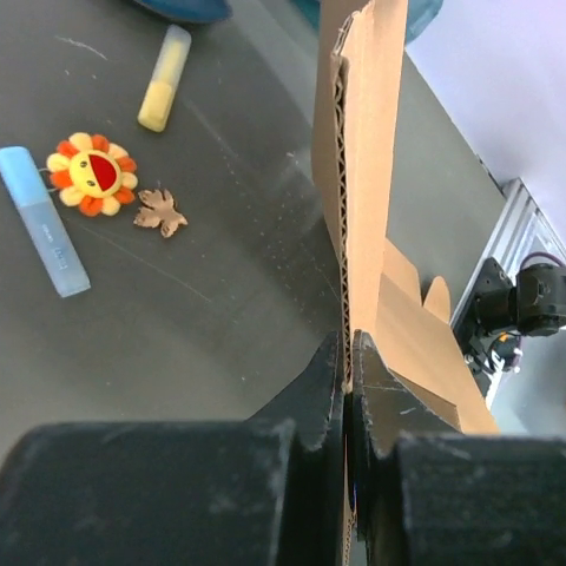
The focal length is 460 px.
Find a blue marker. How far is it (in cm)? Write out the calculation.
Pixel: (40, 218)
Edge pixels: (7, 147), (76, 294)
Span in the image = sqrt((76 - 7)^2 + (294 - 147)^2) = 162 px
True span ≈ 11.9 cm
Distance = focal length * true span / span in the image = 460 * 11.9 / 162 = 33.8 cm
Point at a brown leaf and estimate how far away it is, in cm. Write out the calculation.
Pixel: (160, 212)
Edge pixels: (140, 208), (186, 217)
Span in the image = sqrt((186 - 140)^2 + (217 - 208)^2) = 47 px
True span ≈ 4.0 cm
Distance = focal length * true span / span in the image = 460 * 4.0 / 47 = 39.1 cm
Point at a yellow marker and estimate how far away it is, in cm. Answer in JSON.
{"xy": [164, 92], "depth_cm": 43.0}
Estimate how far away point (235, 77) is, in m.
0.501
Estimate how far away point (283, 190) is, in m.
0.513
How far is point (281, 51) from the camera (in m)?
0.553
